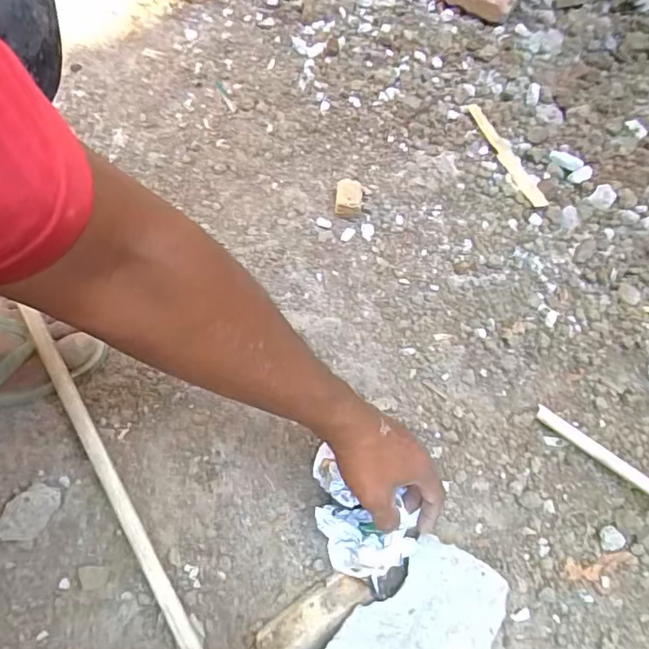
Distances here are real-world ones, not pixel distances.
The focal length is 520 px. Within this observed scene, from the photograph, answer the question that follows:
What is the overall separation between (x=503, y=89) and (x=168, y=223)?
724 millimetres

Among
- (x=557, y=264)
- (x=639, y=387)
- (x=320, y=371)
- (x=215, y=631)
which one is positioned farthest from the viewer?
(x=557, y=264)

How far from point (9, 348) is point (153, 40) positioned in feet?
2.073

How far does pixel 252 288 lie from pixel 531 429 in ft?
1.351

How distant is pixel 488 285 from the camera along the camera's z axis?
0.681 meters

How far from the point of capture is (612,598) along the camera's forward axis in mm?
536

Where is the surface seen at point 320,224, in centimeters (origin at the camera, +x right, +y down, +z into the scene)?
(-0.5, -13.6, 71.6)

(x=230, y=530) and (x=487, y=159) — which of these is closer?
(x=230, y=530)

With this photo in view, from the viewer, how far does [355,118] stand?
805 millimetres

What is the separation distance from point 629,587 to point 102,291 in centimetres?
58.5

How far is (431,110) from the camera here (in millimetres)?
809

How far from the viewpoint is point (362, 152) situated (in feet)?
2.564

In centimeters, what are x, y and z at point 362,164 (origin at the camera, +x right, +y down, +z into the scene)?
(5.6, -23.6, 77.2)

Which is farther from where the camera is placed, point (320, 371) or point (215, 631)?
point (215, 631)

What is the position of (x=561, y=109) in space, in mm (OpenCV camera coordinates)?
(367, -334, 812)

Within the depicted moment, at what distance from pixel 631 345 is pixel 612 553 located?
254 mm

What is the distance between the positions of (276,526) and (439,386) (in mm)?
241

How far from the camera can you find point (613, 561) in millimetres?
552

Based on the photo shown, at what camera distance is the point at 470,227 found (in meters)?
0.723

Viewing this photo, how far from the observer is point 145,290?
0.959 ft

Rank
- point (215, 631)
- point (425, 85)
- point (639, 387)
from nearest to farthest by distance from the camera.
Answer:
point (215, 631), point (639, 387), point (425, 85)

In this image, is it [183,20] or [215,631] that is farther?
[183,20]

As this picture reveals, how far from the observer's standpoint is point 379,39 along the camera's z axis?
878 millimetres
